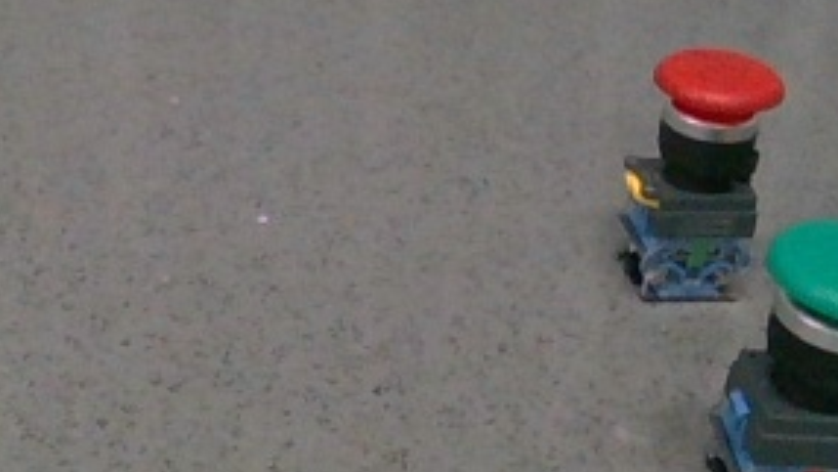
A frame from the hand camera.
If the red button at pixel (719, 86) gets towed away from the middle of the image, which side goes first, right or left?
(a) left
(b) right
(b) right
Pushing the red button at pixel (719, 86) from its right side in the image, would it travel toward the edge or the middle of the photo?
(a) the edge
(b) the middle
(b) the middle
